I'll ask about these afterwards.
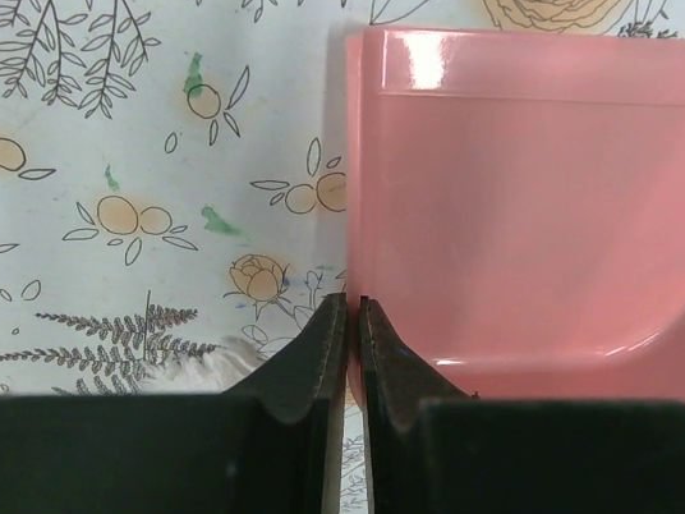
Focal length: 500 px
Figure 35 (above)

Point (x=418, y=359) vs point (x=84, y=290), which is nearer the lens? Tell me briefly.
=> Point (x=418, y=359) is nearer the lens.
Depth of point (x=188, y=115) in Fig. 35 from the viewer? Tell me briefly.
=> 124 mm from the camera.
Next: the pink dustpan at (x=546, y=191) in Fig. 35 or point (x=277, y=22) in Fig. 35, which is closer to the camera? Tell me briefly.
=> Point (x=277, y=22) in Fig. 35 is in front.
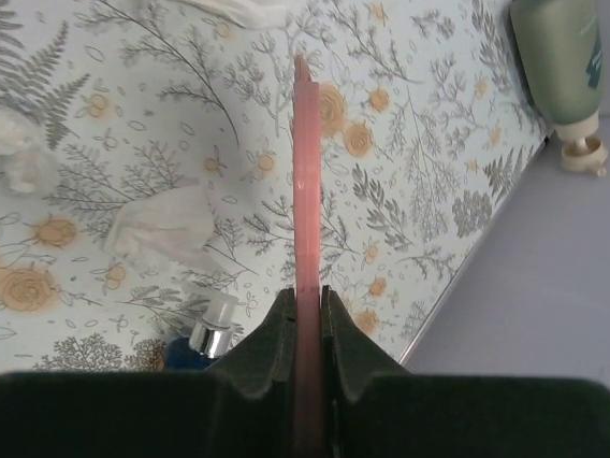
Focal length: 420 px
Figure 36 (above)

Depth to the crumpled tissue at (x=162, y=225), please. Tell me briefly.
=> 293 mm, roughly.
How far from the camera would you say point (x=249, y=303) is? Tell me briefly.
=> Roughly 341 mm.
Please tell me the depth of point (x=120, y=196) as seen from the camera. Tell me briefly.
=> Approximately 275 mm.
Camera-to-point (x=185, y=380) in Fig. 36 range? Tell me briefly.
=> It's 33 mm away.
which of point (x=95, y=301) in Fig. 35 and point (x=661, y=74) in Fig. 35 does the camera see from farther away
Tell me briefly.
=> It's point (x=95, y=301) in Fig. 35.
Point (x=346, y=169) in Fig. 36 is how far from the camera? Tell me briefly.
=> About 361 mm from the camera.
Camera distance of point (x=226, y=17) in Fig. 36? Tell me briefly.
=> 285 mm or so.
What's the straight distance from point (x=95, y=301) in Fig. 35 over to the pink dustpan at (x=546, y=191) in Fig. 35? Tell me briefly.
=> They're about 142 mm apart.
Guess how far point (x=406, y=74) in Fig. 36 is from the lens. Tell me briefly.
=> Looks like 372 mm.
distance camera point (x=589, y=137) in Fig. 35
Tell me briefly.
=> It's roughly 135 mm from the lens.
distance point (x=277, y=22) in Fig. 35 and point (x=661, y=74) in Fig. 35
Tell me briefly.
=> I get 99 mm.
